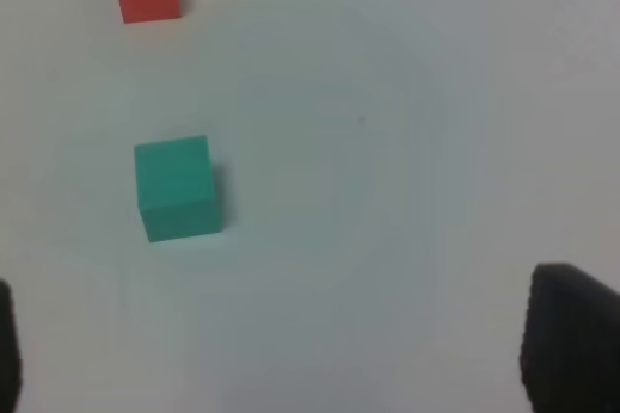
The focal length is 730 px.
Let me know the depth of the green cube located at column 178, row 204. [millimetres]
Looks like 376 millimetres.

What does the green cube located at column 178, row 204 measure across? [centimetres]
I'd say 4 centimetres.

